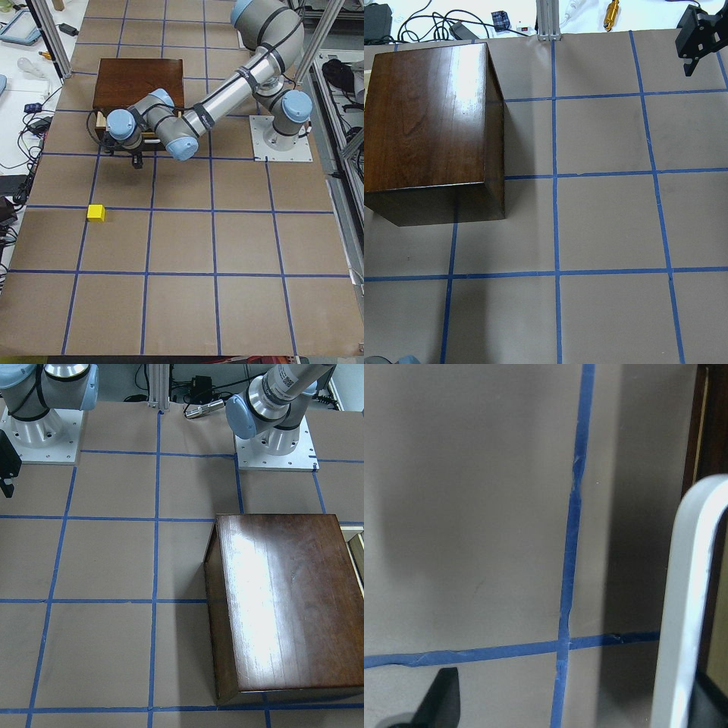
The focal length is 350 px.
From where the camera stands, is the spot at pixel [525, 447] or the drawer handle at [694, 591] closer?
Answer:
The drawer handle at [694, 591]
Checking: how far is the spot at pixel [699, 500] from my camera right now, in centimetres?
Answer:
16.0 cm
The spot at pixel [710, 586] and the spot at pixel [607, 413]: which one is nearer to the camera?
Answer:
The spot at pixel [710, 586]
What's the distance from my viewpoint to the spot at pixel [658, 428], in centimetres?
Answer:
28.0 cm
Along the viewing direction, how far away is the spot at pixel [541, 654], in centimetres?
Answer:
28.3 cm
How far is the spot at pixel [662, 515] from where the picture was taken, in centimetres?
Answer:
29.7 cm
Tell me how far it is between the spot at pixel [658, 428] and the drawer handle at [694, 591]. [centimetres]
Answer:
16.8 cm
